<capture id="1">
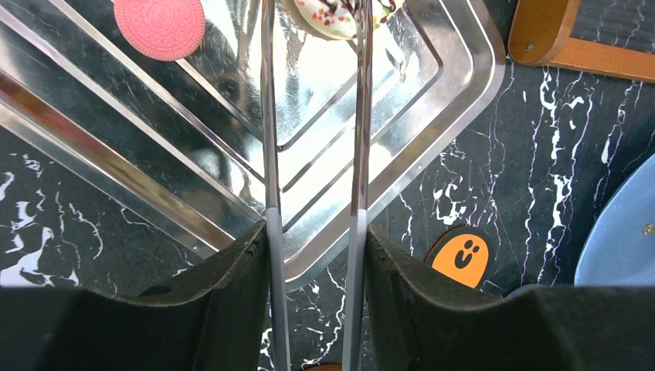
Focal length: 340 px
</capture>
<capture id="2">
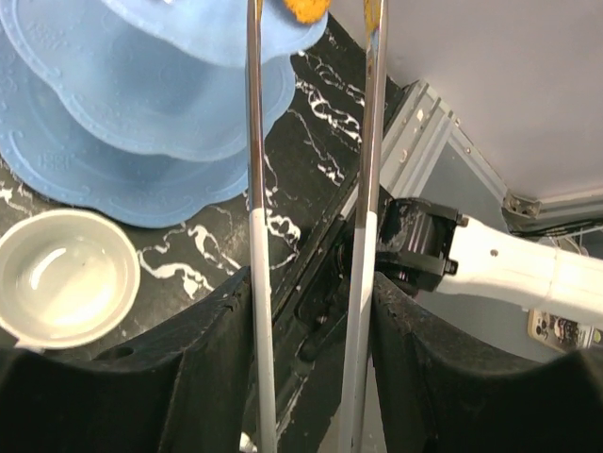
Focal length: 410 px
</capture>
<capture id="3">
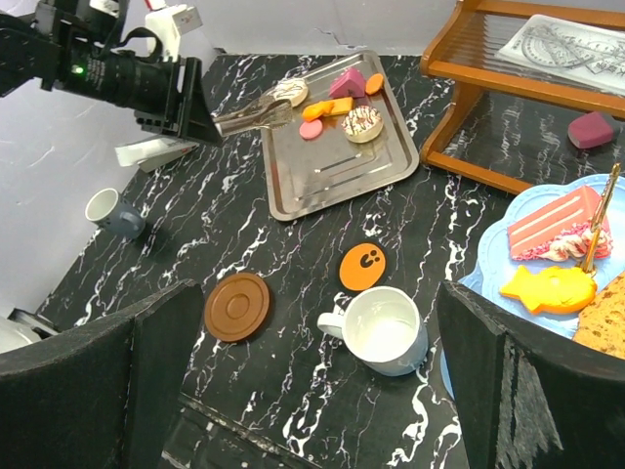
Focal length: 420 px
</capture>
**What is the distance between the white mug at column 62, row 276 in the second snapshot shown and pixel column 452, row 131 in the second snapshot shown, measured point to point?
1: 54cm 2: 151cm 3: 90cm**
1

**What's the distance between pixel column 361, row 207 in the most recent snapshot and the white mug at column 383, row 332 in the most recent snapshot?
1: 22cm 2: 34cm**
1

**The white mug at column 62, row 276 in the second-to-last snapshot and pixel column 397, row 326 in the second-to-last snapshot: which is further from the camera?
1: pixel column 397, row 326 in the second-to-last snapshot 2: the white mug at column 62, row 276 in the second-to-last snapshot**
2

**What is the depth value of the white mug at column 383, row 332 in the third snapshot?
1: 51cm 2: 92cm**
1

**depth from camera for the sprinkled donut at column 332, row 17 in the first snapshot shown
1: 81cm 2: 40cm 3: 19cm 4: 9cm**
3

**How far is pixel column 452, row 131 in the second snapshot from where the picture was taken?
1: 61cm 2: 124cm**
1

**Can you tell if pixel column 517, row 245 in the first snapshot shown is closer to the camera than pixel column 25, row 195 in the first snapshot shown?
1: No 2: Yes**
1

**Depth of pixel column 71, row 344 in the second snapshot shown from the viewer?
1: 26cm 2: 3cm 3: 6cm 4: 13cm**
1

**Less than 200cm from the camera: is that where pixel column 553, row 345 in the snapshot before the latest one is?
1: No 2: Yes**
2

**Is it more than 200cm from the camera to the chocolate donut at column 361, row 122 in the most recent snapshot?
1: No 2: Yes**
1

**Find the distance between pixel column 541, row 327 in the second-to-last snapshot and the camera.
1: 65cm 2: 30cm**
1

